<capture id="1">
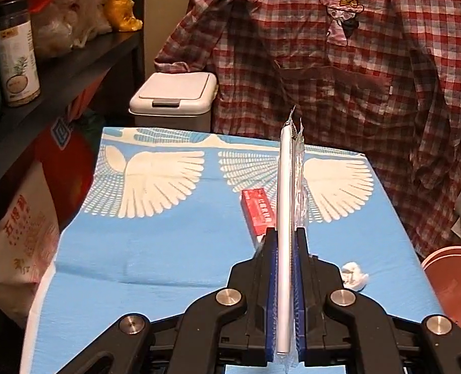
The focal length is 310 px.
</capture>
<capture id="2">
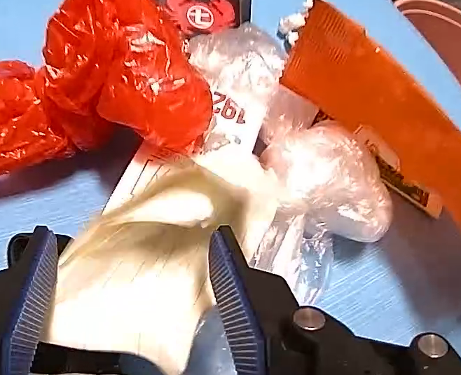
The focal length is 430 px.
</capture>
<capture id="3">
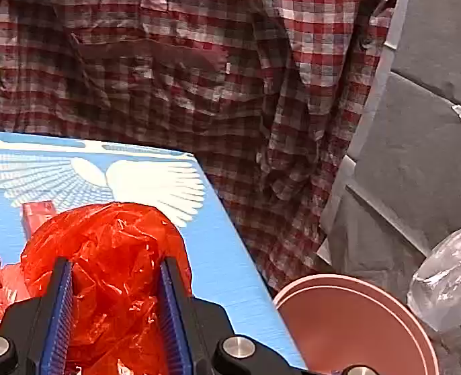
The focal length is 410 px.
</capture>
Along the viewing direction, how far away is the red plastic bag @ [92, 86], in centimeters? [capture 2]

Roughly 16.0 cm from the viewpoint.

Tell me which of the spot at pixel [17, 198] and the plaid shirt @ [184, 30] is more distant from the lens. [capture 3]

The plaid shirt @ [184, 30].

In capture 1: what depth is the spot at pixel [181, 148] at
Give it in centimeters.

52.5 cm, roughly.

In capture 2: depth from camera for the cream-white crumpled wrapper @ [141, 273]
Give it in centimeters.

It's roughly 13.0 cm from the lens.

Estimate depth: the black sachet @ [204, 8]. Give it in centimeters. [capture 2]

It's roughly 26.1 cm from the lens.

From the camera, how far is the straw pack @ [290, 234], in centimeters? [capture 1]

Around 11.4 cm.

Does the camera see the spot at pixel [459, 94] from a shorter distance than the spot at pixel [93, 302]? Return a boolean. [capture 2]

false

